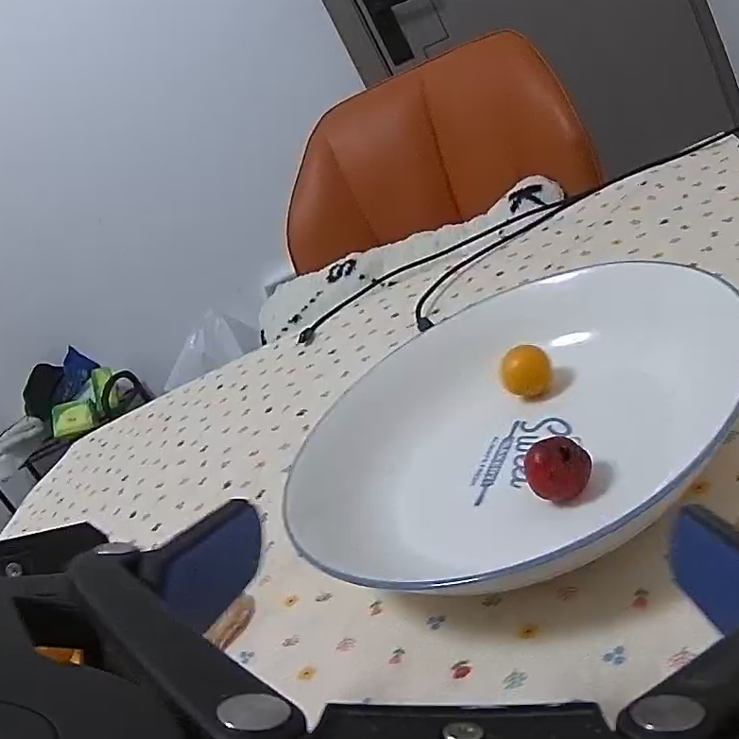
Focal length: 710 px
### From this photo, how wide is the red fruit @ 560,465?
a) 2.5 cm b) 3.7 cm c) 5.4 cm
a

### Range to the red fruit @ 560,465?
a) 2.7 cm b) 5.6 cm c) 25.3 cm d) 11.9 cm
c

